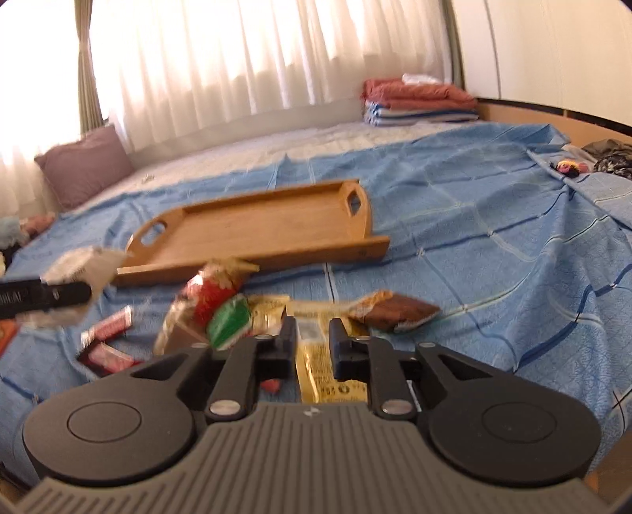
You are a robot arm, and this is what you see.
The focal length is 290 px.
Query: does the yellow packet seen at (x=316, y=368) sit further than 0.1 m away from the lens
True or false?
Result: True.
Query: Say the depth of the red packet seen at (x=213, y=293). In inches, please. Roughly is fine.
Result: 10 in or so.
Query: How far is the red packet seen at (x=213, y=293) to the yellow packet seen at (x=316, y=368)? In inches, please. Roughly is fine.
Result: It's about 5 in.
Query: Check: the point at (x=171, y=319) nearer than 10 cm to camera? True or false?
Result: False.
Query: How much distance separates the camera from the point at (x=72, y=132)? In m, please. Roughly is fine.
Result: Depth: 1.23 m.
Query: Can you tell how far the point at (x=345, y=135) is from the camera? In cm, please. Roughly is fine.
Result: Depth: 119 cm.
